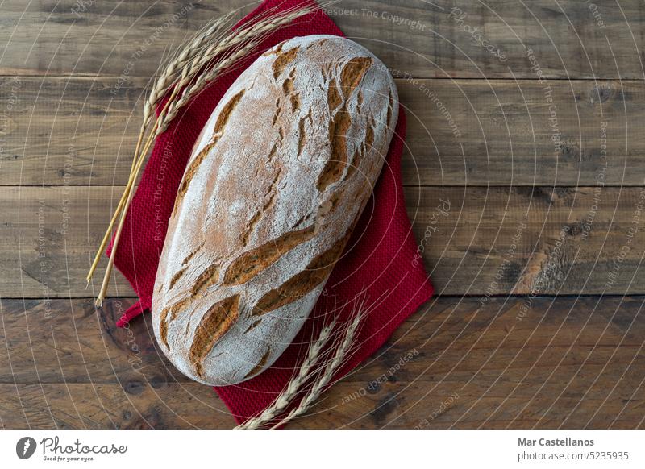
Of the surface at [176, 309] and the surface at [477, 267], the one farther from the camera is the surface at [477, 267].
Of the surface at [576, 276] and the loaf of bread at [271, 205], the camera is closer to the loaf of bread at [271, 205].
The distance of the wheat ear at [326, 372] from the loaf of bread at [271, 205] is about 0.15 m.
The Euclidean distance from the surface at [576, 276] to the surface at [176, 309] measures 0.35 m.
The 3D distance between the surface at [477, 267] and the surface at [492, 399] comes to 0.12 m.
